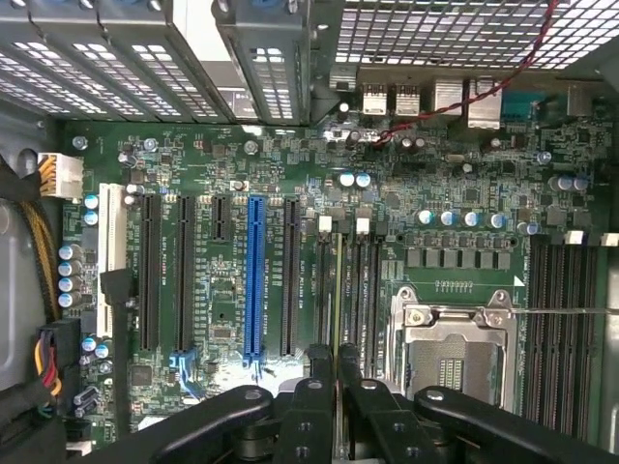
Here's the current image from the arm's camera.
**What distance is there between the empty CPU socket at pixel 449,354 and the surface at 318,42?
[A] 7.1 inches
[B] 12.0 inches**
A

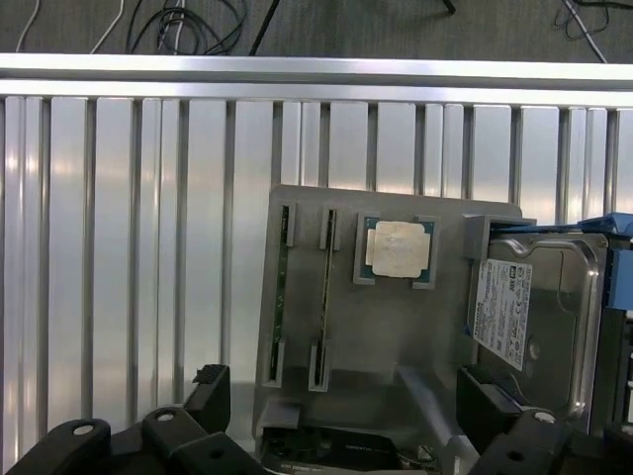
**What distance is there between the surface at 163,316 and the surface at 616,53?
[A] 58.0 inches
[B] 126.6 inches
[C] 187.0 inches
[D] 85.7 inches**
A

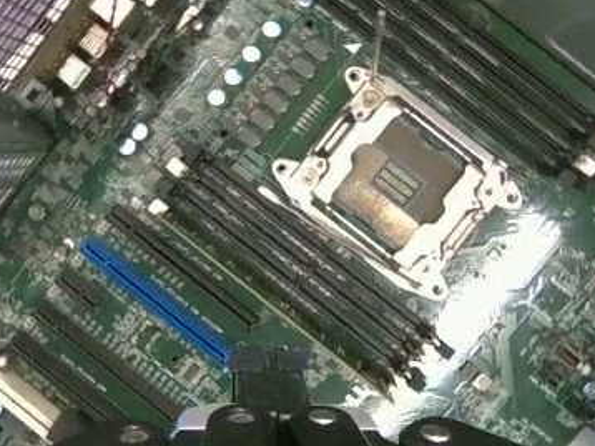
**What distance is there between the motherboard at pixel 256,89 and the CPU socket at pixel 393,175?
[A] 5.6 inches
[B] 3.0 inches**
B

